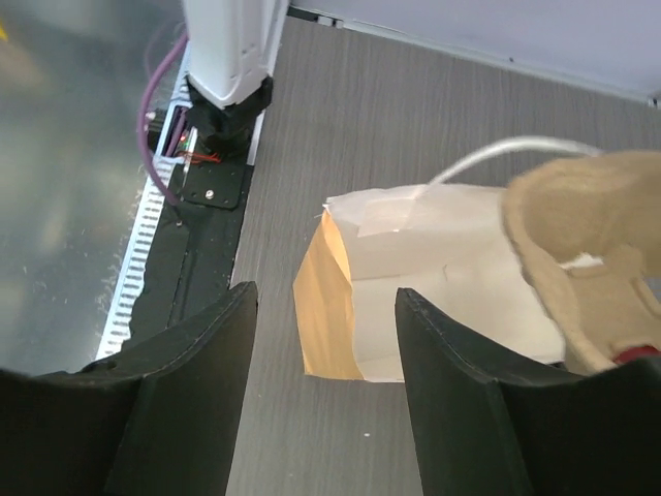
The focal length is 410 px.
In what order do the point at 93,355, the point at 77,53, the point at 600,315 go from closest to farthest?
1. the point at 600,315
2. the point at 93,355
3. the point at 77,53

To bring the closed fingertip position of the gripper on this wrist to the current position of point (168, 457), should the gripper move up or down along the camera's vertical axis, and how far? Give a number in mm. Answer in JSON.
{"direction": "down", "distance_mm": 20}

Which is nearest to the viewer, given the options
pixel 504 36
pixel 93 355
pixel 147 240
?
pixel 93 355

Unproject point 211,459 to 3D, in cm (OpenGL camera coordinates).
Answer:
(-2.9, -5.0, -9.6)

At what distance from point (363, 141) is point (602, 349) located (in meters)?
0.48

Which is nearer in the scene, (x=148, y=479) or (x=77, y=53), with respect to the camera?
(x=148, y=479)

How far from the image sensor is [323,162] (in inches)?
22.37

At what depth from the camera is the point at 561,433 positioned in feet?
0.16

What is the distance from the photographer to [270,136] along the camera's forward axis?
56.5 centimetres

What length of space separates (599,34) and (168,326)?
2.634ft

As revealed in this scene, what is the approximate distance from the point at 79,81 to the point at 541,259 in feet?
2.03

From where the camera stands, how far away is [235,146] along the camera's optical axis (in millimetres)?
517

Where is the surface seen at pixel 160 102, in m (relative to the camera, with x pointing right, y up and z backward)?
(-0.236, 0.199, -0.551)

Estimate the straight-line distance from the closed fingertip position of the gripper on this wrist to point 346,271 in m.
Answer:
0.10

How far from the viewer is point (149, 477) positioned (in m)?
0.07

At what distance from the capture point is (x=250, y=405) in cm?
46.6

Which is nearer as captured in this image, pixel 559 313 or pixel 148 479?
pixel 148 479

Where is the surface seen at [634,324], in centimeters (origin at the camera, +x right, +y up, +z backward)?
(12.4, -3.2, -16.4)

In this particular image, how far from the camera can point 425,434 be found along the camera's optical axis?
0.10m

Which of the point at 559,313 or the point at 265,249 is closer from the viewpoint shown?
the point at 559,313

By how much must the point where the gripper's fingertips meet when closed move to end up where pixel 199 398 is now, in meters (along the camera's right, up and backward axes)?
(-0.026, -0.014, 0.063)

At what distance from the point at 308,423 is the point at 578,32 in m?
0.74

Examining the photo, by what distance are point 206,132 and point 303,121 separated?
174 millimetres

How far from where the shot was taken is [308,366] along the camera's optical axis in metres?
0.46

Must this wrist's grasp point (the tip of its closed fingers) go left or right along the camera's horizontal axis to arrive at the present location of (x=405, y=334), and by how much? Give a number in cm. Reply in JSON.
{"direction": "right", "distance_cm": 2.6}

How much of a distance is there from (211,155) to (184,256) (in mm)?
138

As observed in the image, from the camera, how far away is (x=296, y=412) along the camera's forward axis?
18.59 inches
